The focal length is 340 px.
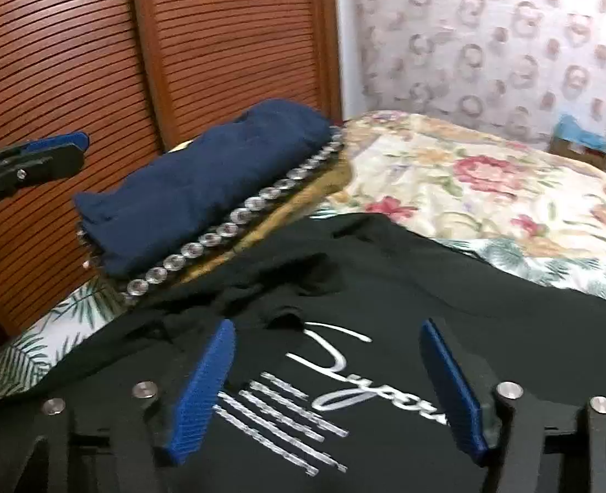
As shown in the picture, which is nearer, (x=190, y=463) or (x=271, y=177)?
(x=190, y=463)

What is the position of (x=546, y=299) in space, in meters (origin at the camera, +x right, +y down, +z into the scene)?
(0.236, 0.055, 0.280)

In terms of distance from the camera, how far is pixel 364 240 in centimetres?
37.6

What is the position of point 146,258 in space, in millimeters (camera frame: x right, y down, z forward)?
(-144, 12, 301)

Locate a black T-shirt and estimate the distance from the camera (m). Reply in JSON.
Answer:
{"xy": [385, 300], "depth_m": 0.309}

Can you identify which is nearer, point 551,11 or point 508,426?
point 508,426

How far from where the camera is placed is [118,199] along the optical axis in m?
0.376

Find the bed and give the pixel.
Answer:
[522,201]

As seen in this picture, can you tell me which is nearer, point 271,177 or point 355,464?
point 355,464

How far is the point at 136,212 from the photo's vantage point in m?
0.336

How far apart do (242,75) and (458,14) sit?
4.728 feet

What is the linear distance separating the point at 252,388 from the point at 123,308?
16.6 centimetres

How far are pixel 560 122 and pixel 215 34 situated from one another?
5.820 ft

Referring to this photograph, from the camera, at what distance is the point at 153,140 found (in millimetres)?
890

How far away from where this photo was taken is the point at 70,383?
0.252 m

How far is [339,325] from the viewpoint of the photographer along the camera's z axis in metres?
0.294

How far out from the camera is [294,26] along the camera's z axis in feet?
3.576

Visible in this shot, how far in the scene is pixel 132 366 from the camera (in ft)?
0.890

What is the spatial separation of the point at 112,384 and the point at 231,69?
0.969 m
